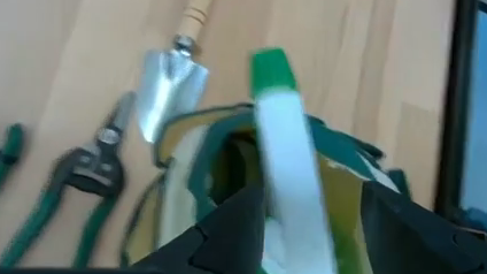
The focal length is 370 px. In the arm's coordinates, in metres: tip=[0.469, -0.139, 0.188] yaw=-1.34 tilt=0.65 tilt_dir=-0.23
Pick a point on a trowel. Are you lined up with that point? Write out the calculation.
Trowel: at (170, 82)
Where the gripper would land if lowered straight down: (310, 196)
Offset right in the image ≈ -0.038 m
Offset up in the image ≈ 0.092 m
Image right, in the arm's axes = (cos(yaw), sin(yaw)) = (cos(-1.34), sin(-1.34)) = (0.229, -0.973)
Image up, in the arm's axes = (-sin(yaw), cos(yaw)) = (0.973, 0.229)
Move = offset right * image right + offset up * image up = -0.038 * (0.229, -0.973) + 0.092 * (0.973, 0.229) = (0.081, 0.058) m
Target = tip + move = (0.469, -0.139) + (0.081, 0.058) = (0.550, -0.081) m
Length of the move = sqrt(0.081^2 + 0.058^2) = 0.100 m
Lined up (within 0.02 m)? 0.100 >= 0.02, so no
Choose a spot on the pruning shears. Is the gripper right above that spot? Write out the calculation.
Pruning shears: at (79, 185)
Where the gripper would land if lowered straight down: (310, 196)
Offset right in the image ≈ -0.092 m
Offset up in the image ≈ 0.013 m
Image right, in the arm's axes = (cos(yaw), sin(yaw)) = (cos(-1.34), sin(-1.34)) = (0.229, -0.973)
Image up, in the arm's axes = (-sin(yaw), cos(yaw)) = (0.973, 0.229)
Move = offset right * image right + offset up * image up = -0.092 * (0.229, -0.973) + 0.013 * (0.973, 0.229) = (-0.008, 0.092) m
Target = tip + move = (0.469, -0.139) + (-0.008, 0.092) = (0.461, -0.047) m
Length of the move = sqrt((-0.008)^2 + 0.092^2) = 0.092 m
Lined up (within 0.02 m)? 0.092 >= 0.02, so no
